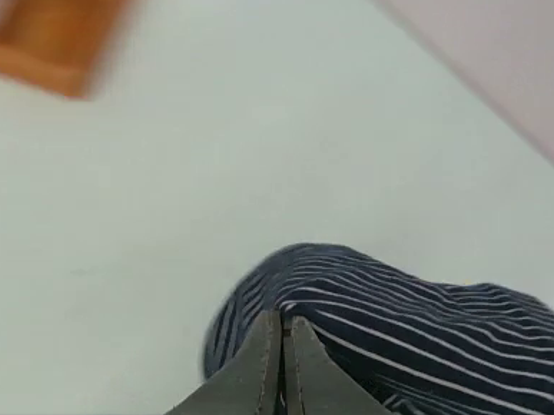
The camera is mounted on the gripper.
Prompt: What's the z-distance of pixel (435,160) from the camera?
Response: I'd estimate 60 centimetres.

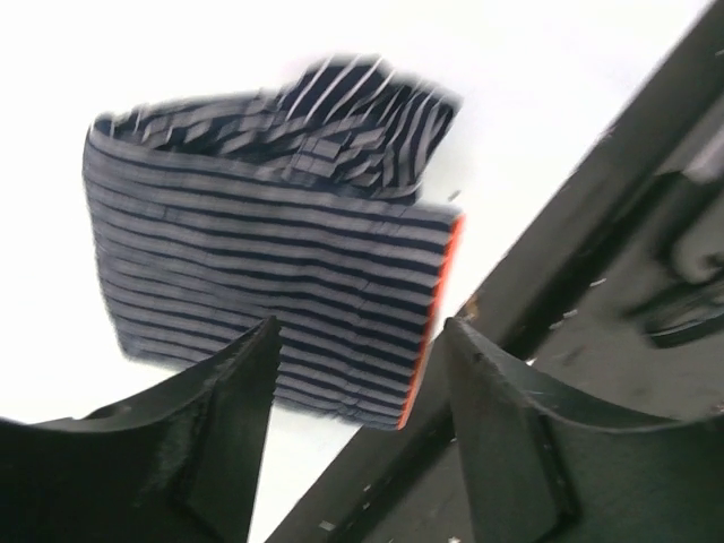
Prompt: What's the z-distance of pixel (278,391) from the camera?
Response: I'd estimate 17 centimetres.

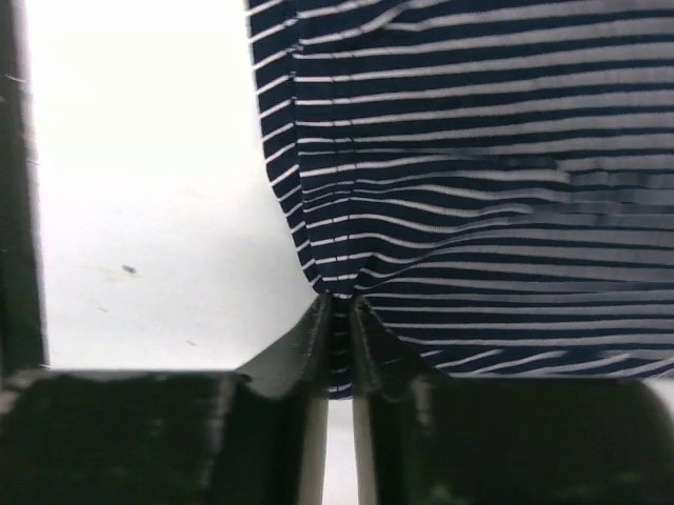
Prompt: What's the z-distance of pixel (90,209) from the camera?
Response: I'd estimate 14 centimetres.

